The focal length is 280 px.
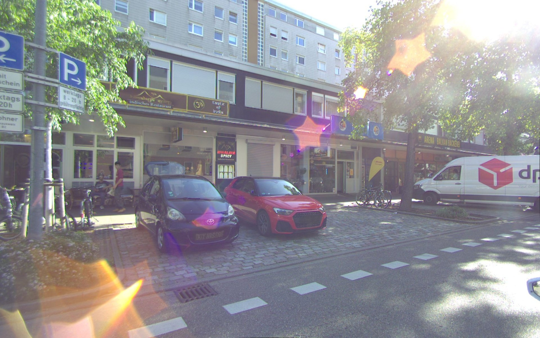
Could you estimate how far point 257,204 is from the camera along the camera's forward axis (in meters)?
7.19

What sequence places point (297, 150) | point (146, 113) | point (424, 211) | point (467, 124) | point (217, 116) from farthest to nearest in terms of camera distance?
point (467, 124)
point (297, 150)
point (217, 116)
point (424, 211)
point (146, 113)

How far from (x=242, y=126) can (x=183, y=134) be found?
2.86 m

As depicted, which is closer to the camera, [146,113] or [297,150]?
[146,113]

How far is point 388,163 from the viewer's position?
26.3 meters

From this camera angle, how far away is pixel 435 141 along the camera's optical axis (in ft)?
71.7

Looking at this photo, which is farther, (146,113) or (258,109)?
(258,109)

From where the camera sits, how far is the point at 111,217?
27.8 ft

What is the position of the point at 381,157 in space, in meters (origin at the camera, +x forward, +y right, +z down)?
(21.48, 8.46, -1.05)

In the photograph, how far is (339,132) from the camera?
16013 millimetres

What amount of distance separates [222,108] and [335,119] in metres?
6.87

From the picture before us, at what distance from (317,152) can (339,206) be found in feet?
16.3

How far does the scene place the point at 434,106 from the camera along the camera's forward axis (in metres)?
11.2

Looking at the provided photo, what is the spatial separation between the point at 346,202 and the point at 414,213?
351 centimetres

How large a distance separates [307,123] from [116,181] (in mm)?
11450

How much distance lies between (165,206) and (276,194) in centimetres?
291

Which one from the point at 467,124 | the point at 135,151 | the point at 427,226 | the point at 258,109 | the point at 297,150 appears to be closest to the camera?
the point at 427,226

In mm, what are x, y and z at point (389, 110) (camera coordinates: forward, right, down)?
(12349, 5246, -2595)

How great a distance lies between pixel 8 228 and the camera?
622cm

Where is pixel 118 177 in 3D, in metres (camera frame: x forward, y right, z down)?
(9.67, -5.36, 0.20)

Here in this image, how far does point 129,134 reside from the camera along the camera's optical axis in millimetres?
12072

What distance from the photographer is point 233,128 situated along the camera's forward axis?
533 inches

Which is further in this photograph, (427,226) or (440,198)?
(440,198)
